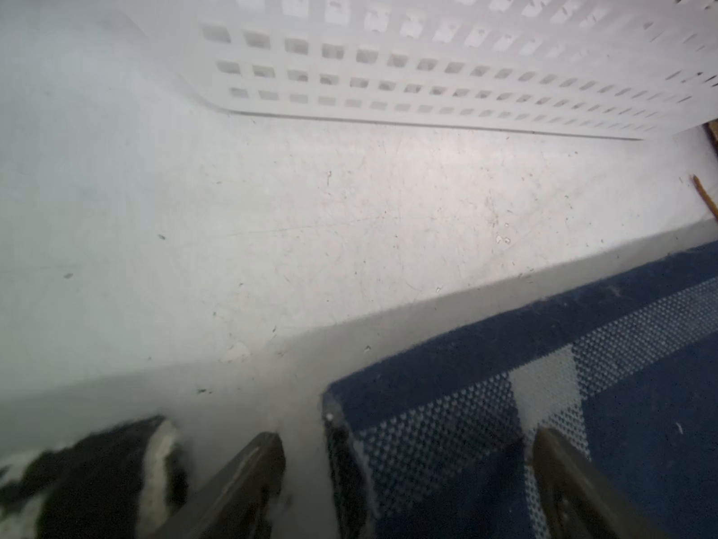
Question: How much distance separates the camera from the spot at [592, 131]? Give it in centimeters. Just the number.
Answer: 15.7

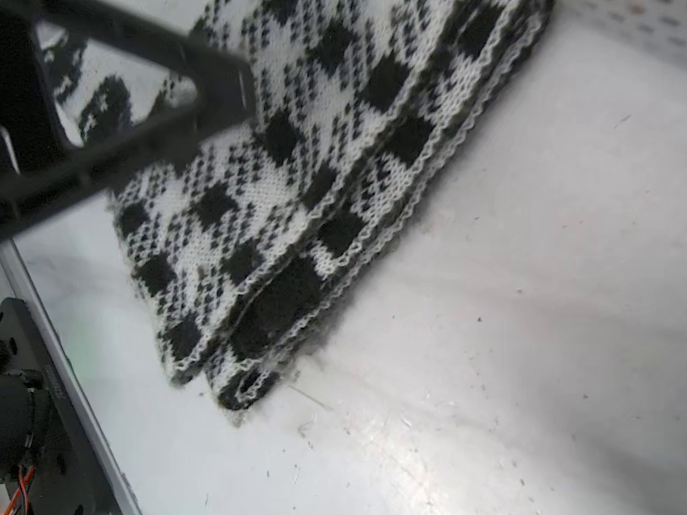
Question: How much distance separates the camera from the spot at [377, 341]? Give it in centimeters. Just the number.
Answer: 21.1

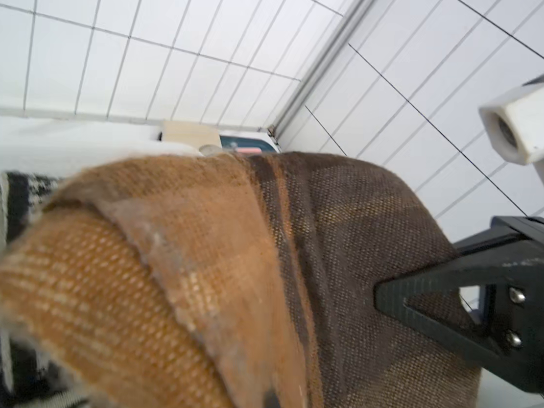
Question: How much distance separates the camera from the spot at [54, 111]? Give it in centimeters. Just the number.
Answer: 48.7

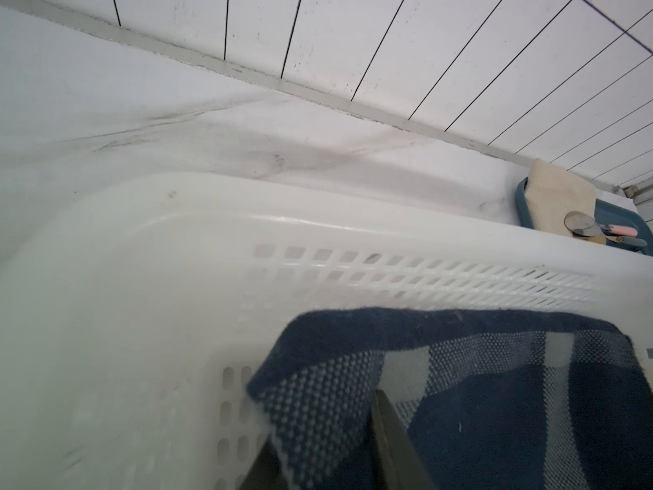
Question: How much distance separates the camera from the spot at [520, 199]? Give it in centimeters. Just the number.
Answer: 31.6

